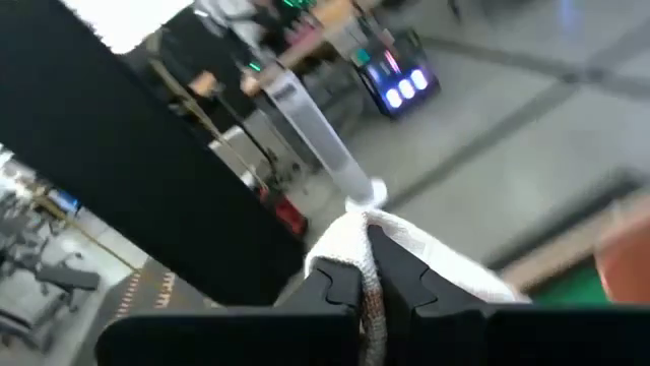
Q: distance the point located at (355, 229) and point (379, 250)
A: 1.4 cm.
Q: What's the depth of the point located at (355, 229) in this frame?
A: 9.7 cm.
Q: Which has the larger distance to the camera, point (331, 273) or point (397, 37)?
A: Point (397, 37).
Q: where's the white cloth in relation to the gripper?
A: the white cloth is held between the black gripper's fingers.
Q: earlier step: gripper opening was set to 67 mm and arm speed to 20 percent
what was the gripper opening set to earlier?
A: 67 mm
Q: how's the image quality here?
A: pretty blurry, with a blown-out bright patch at the top
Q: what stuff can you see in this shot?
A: there's a black gripper, some white cloth, a tall white tower-shaped thing, a dark box with glowing lights, a big black panel and a grey floor.
